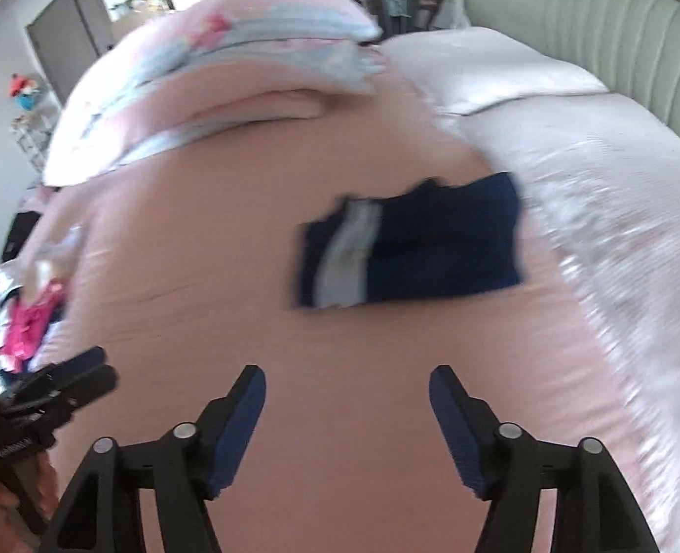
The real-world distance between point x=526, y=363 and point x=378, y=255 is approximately 15.5 cm.
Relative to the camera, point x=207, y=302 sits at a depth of 30.3 cm.
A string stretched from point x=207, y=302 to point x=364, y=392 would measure 19.3 cm.
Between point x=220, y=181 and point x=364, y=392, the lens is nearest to point x=364, y=392.
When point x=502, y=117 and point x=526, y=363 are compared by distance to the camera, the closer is point x=526, y=363.
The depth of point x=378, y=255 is 26.3 cm.
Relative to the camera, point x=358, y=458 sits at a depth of 18.7 cm.
